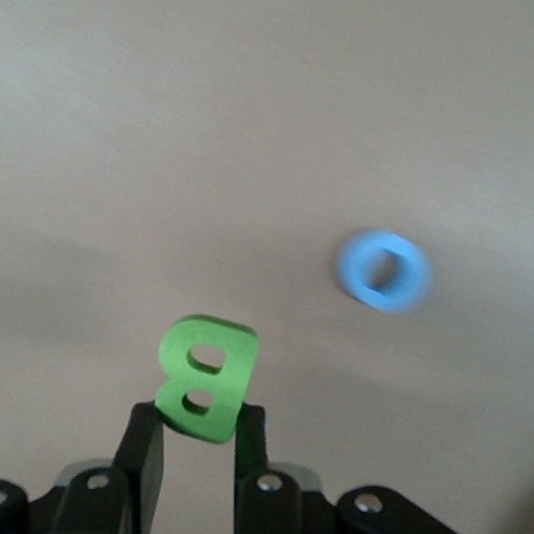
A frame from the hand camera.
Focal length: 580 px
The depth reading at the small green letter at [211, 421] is 154 mm.
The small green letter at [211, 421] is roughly 23 mm across.
